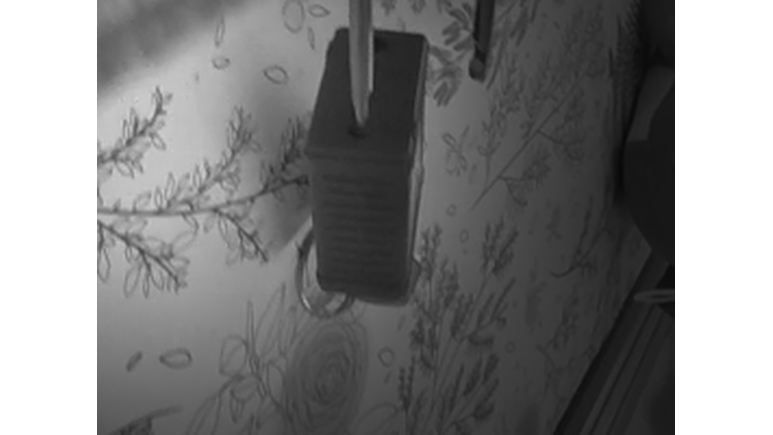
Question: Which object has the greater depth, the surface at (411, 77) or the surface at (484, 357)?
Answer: surface at (484, 357)

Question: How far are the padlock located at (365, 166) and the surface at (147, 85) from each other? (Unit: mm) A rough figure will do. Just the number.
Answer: 41

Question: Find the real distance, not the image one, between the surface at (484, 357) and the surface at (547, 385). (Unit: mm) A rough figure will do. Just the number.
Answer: 88

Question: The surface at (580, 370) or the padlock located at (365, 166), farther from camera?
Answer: surface at (580, 370)

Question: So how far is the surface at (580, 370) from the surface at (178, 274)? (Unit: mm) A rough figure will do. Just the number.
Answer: 318

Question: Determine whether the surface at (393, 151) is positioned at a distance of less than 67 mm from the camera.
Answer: no

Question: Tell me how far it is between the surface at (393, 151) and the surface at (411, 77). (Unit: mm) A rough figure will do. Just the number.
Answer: 16

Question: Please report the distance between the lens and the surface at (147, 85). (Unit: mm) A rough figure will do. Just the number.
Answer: 156

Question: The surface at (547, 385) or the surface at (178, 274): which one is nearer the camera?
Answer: surface at (178, 274)

